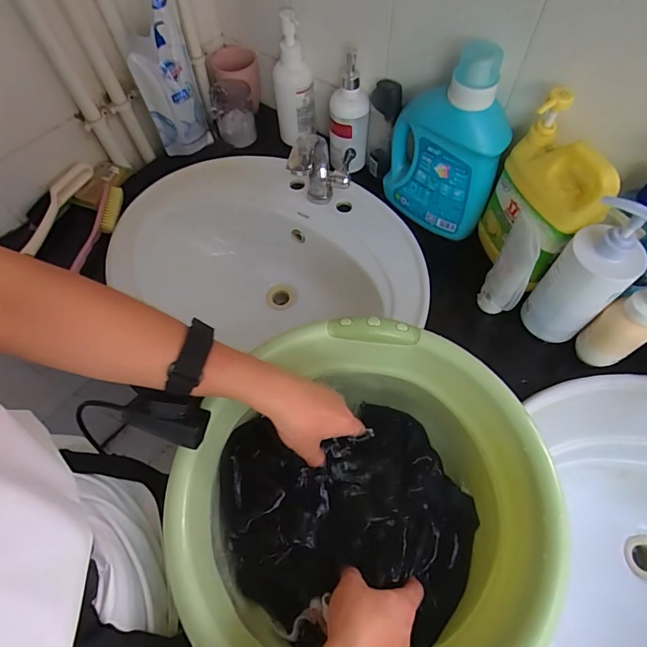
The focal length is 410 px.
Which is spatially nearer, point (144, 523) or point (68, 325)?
point (68, 325)

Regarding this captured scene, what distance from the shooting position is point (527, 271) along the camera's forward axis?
0.53 m

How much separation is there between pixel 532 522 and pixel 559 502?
3.1 cm

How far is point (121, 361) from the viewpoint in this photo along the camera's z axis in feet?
1.09

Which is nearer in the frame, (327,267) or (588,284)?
(588,284)

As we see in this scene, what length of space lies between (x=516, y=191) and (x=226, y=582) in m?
0.59

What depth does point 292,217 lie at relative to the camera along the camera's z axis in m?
0.74

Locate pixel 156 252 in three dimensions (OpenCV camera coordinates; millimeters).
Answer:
(-308, -131, 762)

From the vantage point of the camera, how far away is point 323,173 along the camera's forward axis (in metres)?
0.69

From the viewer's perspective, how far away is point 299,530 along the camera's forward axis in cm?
41.6

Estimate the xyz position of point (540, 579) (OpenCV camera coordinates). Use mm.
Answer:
(181, 213, 344)

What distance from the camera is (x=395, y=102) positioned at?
666 millimetres

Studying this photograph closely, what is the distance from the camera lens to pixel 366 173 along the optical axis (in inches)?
31.75

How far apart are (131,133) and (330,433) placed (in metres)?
0.69

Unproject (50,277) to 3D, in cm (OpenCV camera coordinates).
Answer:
(-20.5, -3.4, 31.0)

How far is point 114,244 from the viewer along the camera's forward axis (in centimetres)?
73.6

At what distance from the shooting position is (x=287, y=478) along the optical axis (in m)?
0.43

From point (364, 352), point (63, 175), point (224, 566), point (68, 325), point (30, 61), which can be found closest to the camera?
point (68, 325)

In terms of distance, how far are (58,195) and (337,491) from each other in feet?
2.29

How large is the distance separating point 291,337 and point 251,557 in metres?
0.23

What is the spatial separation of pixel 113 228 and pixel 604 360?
2.617ft

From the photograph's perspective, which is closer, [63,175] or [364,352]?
[364,352]

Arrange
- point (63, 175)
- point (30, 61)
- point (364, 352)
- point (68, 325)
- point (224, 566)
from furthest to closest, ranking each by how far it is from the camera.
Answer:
1. point (63, 175)
2. point (30, 61)
3. point (364, 352)
4. point (224, 566)
5. point (68, 325)
